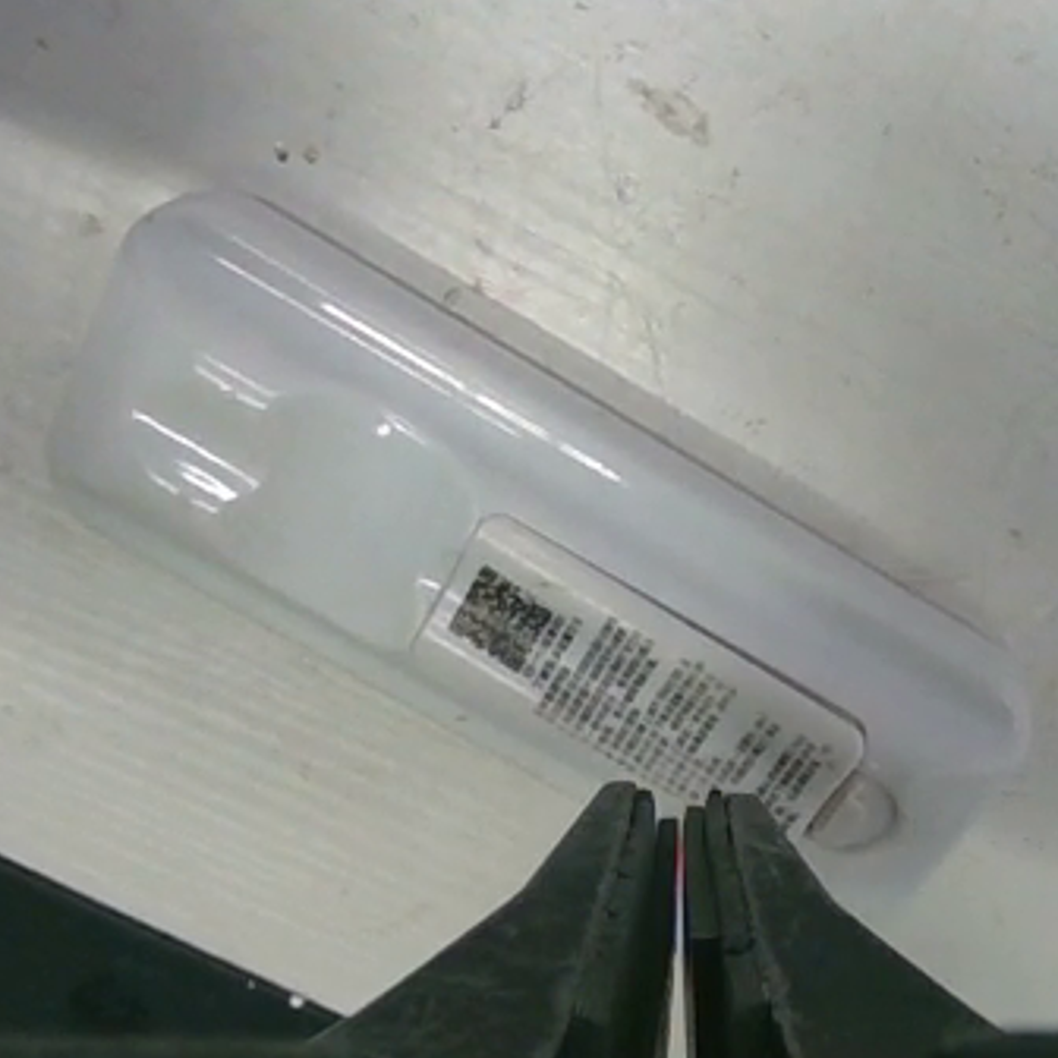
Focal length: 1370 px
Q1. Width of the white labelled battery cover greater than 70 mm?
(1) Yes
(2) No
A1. 2

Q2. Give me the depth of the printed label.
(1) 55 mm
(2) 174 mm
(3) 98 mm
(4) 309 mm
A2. 2

